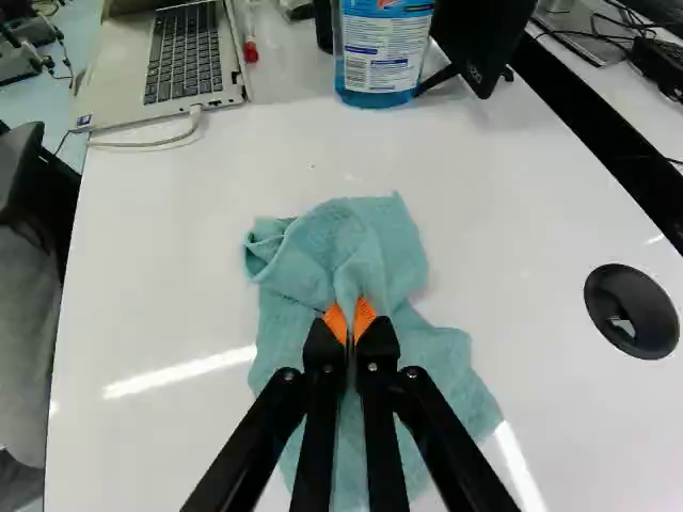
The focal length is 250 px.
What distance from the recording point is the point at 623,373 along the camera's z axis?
203 millimetres

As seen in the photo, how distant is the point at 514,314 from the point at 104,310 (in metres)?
0.359

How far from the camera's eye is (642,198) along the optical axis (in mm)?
295

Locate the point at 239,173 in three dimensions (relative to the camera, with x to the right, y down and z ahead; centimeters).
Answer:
(-12.6, -10.4, 28.9)

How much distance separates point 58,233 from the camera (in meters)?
0.478

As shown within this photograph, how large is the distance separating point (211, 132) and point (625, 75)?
617 millimetres

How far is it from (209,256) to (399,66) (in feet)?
0.976

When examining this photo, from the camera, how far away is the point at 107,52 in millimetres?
361

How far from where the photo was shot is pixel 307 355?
0.124 m

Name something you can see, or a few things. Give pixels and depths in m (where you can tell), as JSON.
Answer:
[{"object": "towel", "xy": [352, 251]}, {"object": "laptop", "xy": [180, 54], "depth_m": 0.363}, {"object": "blue spray bottle", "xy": [382, 54], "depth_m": 0.281}, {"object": "black monitor", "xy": [480, 37], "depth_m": 0.263}, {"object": "round black grommet", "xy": [632, 312], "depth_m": 0.224}]

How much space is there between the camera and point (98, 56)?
354 millimetres

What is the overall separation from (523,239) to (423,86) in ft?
0.795

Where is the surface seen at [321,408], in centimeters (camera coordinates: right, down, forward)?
(-1.2, 6.0, 10.7)

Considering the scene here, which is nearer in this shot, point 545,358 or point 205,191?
point 545,358

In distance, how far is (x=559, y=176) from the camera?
0.293 metres

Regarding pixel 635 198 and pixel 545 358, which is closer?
pixel 545 358

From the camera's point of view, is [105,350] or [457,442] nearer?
[457,442]

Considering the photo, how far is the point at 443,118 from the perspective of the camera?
1.089 feet
